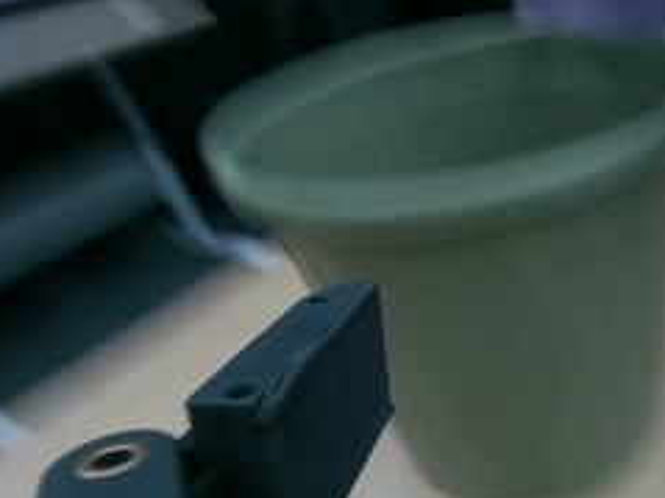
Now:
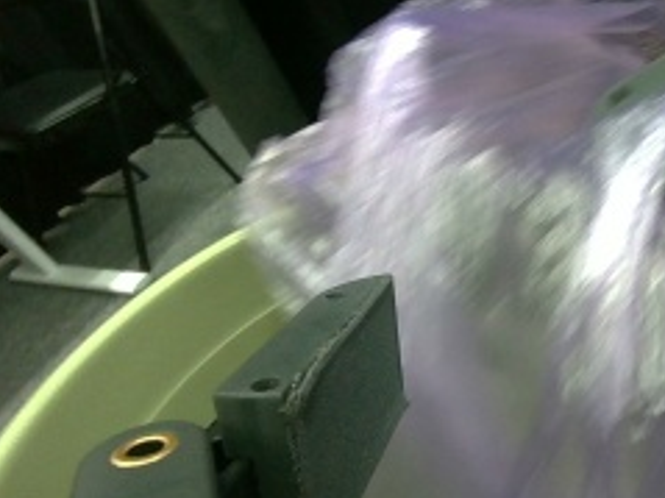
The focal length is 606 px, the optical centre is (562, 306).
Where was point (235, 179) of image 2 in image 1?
hidden
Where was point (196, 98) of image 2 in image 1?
hidden
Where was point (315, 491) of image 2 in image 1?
on the gripper
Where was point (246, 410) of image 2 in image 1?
on the gripper
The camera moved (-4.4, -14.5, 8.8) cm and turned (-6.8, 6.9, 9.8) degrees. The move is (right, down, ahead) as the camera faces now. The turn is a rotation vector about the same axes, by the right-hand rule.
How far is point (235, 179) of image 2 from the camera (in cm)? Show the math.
In image 1: hidden, so can't triangulate
Depth by eye ≈ 192.5 cm
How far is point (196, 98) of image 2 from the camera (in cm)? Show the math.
In image 1: hidden, so can't triangulate
Depth by eye ≈ 215.0 cm
